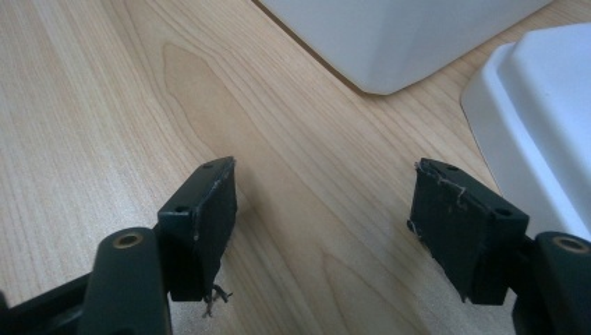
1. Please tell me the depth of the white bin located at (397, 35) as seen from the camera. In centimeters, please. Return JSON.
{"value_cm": 10.0}
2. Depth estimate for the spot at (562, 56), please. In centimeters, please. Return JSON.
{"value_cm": 10.5}
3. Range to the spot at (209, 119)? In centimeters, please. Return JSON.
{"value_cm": 12.8}
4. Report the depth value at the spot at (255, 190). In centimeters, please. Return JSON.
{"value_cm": 11.1}
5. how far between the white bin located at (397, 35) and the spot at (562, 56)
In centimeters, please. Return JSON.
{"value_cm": 6.0}
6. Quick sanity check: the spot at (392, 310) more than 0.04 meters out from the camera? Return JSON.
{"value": true}
